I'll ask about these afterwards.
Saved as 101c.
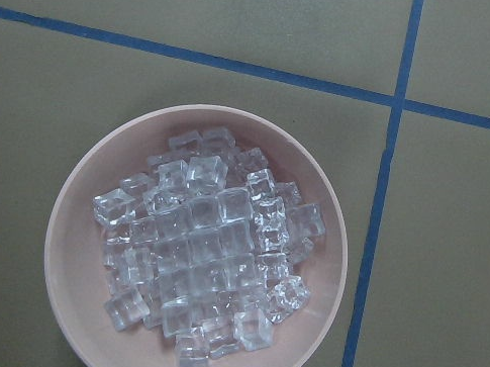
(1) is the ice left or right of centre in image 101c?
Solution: left
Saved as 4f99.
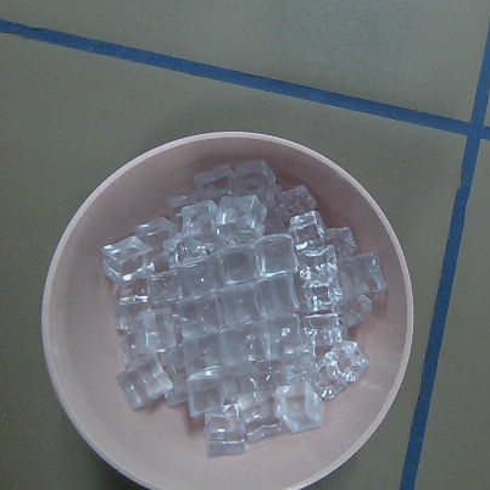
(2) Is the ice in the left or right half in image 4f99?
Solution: left
